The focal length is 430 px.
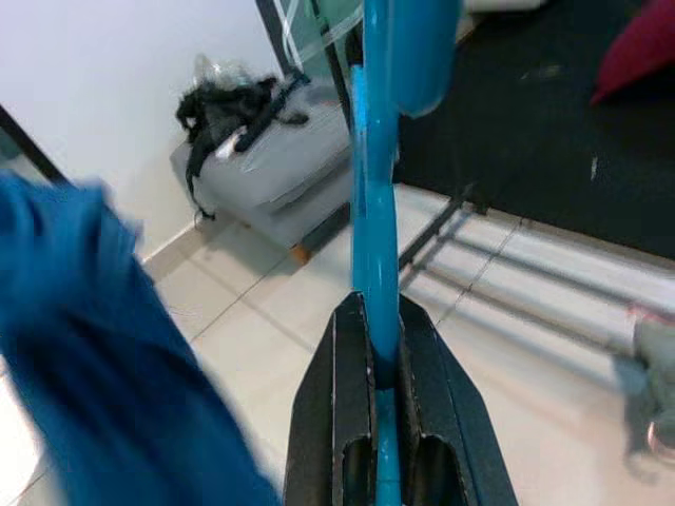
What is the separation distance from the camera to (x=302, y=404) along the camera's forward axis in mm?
75

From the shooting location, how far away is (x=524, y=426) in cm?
79.0

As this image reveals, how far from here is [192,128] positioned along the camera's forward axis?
3.892 ft

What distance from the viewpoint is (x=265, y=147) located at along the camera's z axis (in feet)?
3.53

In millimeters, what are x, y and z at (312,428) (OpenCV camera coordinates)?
(-4, 29, 69)

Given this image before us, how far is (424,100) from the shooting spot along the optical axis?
0.07 m

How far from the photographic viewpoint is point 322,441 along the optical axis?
6.6 centimetres

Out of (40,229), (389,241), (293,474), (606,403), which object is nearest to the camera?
(293,474)

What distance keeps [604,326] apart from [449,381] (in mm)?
953

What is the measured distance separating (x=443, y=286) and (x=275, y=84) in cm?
74.0

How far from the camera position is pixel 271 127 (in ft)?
3.71

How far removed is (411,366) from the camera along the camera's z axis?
76 millimetres

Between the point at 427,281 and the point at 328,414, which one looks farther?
the point at 427,281

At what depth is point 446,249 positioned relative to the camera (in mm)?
1109

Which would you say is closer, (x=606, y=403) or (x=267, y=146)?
(x=606, y=403)

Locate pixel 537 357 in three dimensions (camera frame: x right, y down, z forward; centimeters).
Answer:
(40.4, 21.8, 85.9)

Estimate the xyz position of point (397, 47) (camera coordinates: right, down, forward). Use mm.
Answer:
(9, -30, 64)

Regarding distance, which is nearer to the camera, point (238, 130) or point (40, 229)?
point (40, 229)

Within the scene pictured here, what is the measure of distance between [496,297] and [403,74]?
3.230 ft

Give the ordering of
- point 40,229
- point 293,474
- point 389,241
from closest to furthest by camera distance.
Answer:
point 293,474, point 389,241, point 40,229

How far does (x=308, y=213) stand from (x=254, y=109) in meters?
0.33

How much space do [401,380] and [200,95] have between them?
3.923 ft

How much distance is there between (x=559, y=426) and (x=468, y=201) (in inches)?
21.70
